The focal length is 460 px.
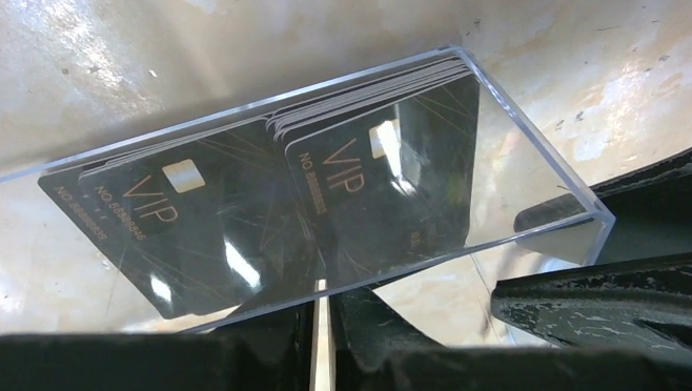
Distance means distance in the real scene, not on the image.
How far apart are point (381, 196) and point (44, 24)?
90mm

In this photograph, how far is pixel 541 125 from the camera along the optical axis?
0.517 ft

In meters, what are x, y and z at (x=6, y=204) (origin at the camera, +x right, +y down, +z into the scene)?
(-0.099, 0.003, 0.126)

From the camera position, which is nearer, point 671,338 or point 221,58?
point 671,338

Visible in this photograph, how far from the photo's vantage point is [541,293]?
0.104 m

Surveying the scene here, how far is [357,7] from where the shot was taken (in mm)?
110

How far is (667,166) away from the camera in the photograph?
99 millimetres

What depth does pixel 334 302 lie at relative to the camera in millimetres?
96

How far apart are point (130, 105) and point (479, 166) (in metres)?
0.094

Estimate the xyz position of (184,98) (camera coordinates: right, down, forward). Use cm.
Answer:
(-4.2, -2.5, 11.6)

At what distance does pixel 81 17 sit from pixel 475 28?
0.096 m

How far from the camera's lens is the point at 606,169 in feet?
0.610

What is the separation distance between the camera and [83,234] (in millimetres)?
141

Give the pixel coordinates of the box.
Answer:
(541, 172)

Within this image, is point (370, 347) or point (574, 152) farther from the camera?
point (574, 152)

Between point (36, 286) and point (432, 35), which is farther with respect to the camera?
point (36, 286)

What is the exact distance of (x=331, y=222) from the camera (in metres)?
0.130
